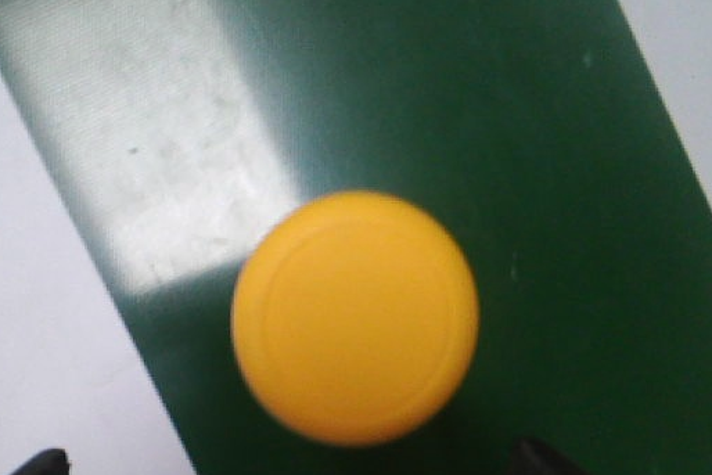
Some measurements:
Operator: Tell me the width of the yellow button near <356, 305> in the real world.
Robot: 4 centimetres
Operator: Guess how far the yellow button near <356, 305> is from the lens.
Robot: 10 centimetres
